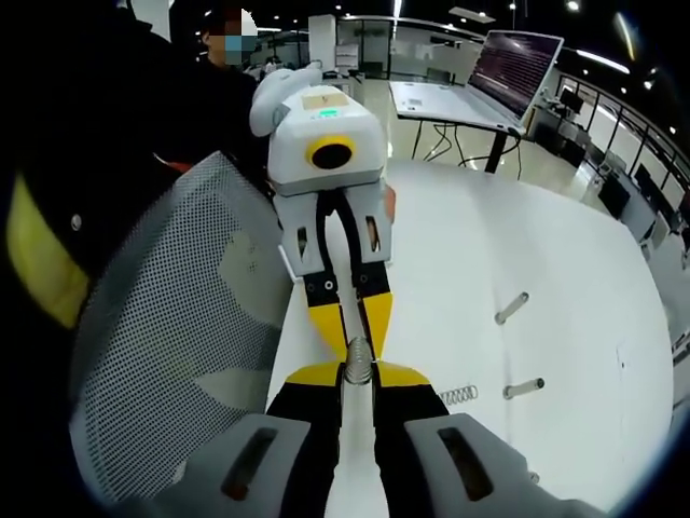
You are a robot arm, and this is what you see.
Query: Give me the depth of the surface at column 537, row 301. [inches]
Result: 9.8 inches.
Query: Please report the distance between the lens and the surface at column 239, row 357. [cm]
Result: 20.8 centimeters.
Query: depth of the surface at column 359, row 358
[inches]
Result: 5.0 inches.
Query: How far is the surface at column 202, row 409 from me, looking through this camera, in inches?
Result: 5.9 inches.
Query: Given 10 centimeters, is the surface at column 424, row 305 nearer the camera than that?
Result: No.
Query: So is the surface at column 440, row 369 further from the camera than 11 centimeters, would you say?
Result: Yes.
